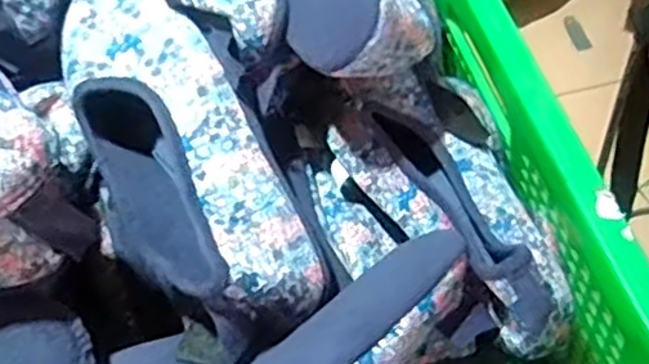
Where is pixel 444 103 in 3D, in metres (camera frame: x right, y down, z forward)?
(0.083, -0.053, 0.538)

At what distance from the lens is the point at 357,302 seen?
1.462 feet

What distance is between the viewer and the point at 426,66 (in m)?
0.53

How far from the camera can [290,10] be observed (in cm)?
53.0

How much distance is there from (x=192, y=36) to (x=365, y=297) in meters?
0.21

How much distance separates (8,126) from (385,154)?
223 mm

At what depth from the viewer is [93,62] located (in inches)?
21.28

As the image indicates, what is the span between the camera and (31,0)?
594mm

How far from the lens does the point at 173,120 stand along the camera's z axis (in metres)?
0.52

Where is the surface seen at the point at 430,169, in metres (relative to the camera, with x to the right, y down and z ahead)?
(0.071, -0.008, 0.520)

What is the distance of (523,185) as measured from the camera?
0.59m

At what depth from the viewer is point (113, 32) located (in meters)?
0.54

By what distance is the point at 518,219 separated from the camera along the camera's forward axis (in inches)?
19.74

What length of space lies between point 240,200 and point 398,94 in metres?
0.14

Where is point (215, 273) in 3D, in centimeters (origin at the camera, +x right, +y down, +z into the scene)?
(-5.8, 5.2, 45.6)
